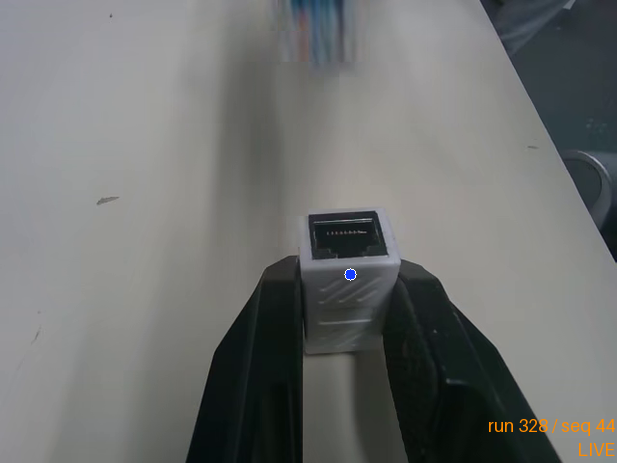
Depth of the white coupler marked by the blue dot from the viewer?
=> Roughly 78 mm from the viewpoint.
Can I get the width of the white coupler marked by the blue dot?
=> Somewhere near 20 mm.
